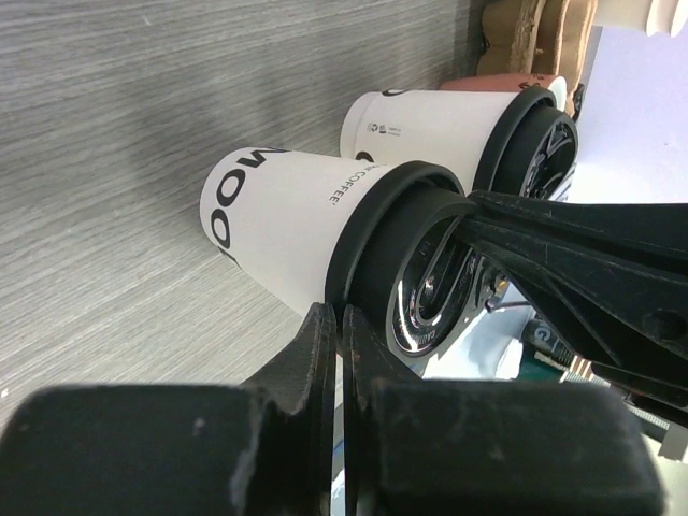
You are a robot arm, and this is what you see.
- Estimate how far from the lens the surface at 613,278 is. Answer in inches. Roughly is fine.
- 5 inches.
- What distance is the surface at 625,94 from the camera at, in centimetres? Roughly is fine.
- 71 centimetres.
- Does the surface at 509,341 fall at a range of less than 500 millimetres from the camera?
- Nope.
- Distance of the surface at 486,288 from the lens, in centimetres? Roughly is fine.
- 62 centimetres.
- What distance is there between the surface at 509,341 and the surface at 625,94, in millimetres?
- 515 millimetres.
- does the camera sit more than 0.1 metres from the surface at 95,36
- Yep.
